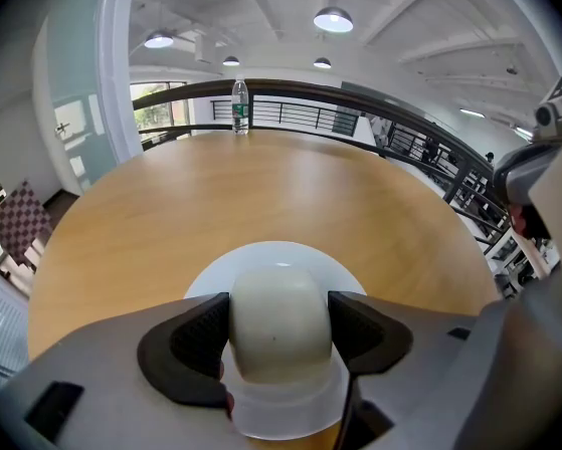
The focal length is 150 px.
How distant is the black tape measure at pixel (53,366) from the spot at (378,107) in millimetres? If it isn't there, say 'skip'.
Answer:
skip
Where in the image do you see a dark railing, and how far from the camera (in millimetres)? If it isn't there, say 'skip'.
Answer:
(356,98), 504 millimetres
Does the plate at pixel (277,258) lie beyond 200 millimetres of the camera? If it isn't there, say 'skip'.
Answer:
No
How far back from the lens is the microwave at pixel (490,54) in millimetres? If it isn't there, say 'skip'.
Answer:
skip
